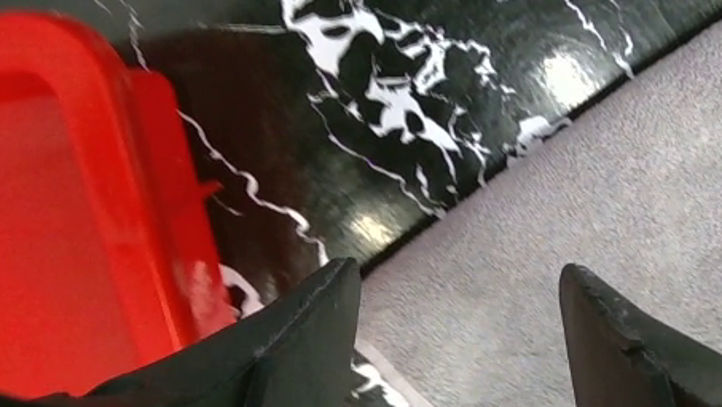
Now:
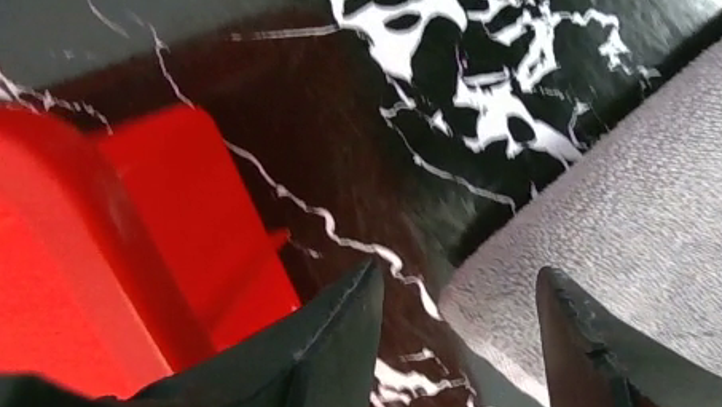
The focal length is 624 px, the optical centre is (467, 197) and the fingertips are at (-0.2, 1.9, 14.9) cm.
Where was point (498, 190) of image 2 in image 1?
[391, 168]
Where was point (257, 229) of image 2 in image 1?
[192, 178]
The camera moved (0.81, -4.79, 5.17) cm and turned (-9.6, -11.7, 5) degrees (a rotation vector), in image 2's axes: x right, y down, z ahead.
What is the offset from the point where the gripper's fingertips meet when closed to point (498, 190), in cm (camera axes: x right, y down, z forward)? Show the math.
Same point in image 1: (391, 168)
Lens distortion: small
Without the rotation = (391, 168) rotated by (9.6, 11.7, -5) degrees = (512, 63)
Disparity in y = 63 − 190 = -127 px
Pixels from centre = 63 − 197 = -134 px
Depth = (focal length × move down − pixels from centre × move ahead) / disparity = (624 × (-4.79) − (-134) × 5.17) / (-127) = (-2988.96 − (-692.78)) / (-127) = -2296.18 / (-127) = 18.1 cm
Right of the camera = (x − centre x) × depth / focal length = (498 − 467) × 18.1 / 624 = 0.9 cm
Down from the camera = (y − centre y) × depth / focal length = (190 − 197) × 18.1 / 624 = -0.2 cm
From the fingertips = (right, down, depth) − fingertips = (0.9, -0.2, 18.1) − (-0.2, 1.9, 14.9) = (1.1, -2.1, 3.2) cm
Between the fingers? no
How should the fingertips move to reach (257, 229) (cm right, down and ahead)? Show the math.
Same point in image 1: (192, 178)
Lens distortion: small
Without the rotation = (192, 178) rotated by (9.6, 11.7, -5) degrees = (325, 94)
Disparity in y = 94 − 229 = -135 px
Pixels from centre = 94 − 197 = -103 px
Depth = (focal length × move down − pixels from centre × move ahead) / disparity = (624 × (-4.79) − (-103) × 5.17) / (-135) = (-2988.96 − (-532.51)) / (-135) = -2456.45 / (-135) = 18.2 cm
Right of the camera = (x − centre x) × depth / focal length = (257 − 467) × 18.2 / 624 = -6.1 cm
Down from the camera = (y − centre y) × depth / focal length = (229 − 197) × 18.2 / 624 = 0.9 cm
From the fingertips = (right, down, depth) − fingertips = (-6.1, 0.9, 18.2) − (-0.2, 1.9, 14.9) = (-5.9, -1.0, 3.3) cm
Between the fingers? no
